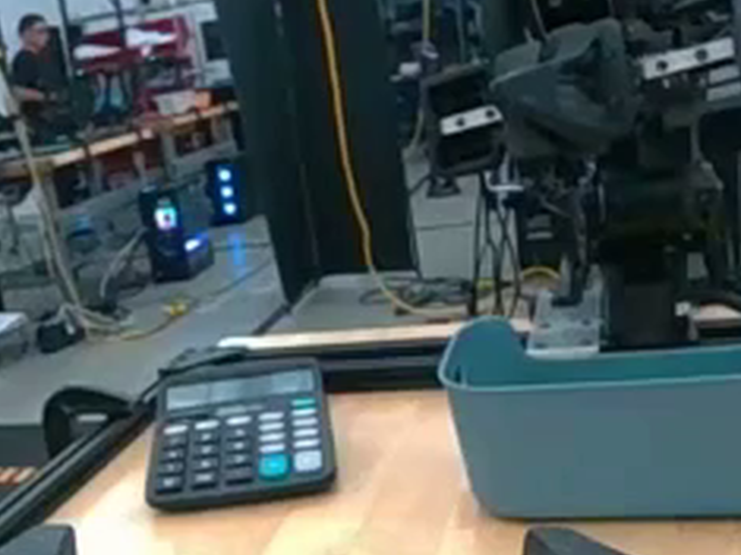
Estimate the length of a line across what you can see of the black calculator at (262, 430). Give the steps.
Physical span ~ 11.6 cm
Edges: (155, 444), (330, 422)
Span in the image = sqrt((330 - 155)**2 + (444 - 422)**2) = 176 px
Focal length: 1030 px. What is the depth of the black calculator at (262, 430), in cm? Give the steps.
Distance = focal length * physical span / span in the image = 1030 * 11.6 / 176 = 67.9 cm
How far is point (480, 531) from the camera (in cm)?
53.7
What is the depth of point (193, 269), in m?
5.848
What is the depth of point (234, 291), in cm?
531.6
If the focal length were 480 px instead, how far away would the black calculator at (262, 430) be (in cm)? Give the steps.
Distance = focal length * physical span / span in the image = 480 * 11.6 / 176 = 31.6 cm
